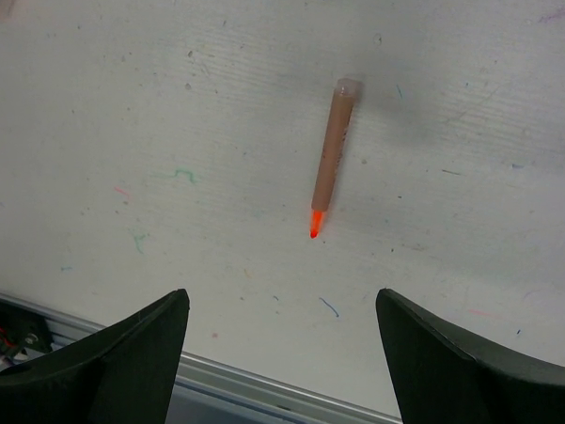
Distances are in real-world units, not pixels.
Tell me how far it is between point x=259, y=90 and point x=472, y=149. About 0.120 m.
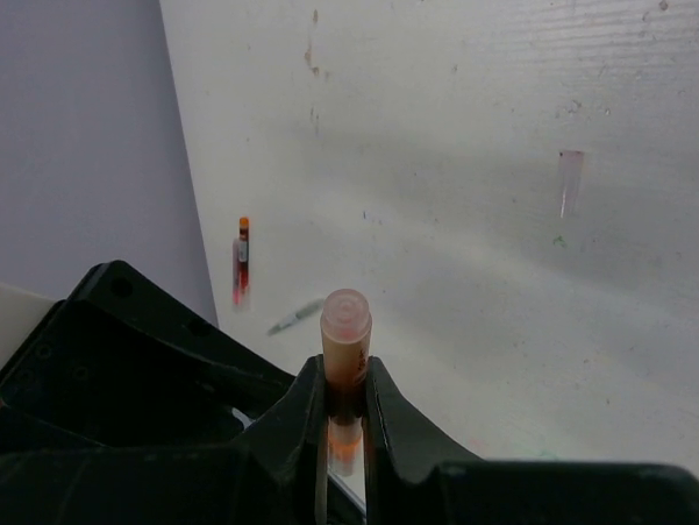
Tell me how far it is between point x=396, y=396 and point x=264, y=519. About 0.065 m.
